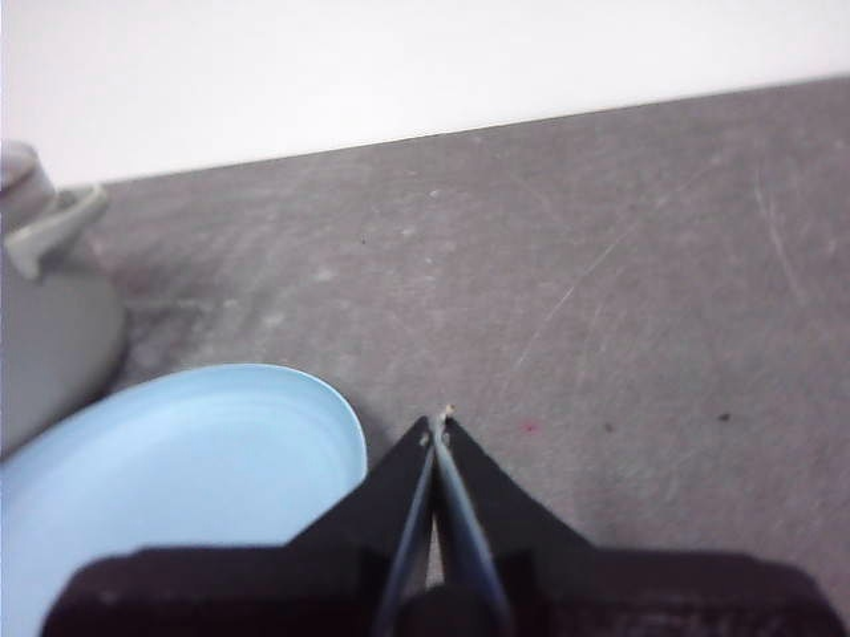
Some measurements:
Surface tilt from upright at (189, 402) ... 49°
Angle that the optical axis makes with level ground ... 33°
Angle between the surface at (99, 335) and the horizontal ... 86°
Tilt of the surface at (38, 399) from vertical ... 0°
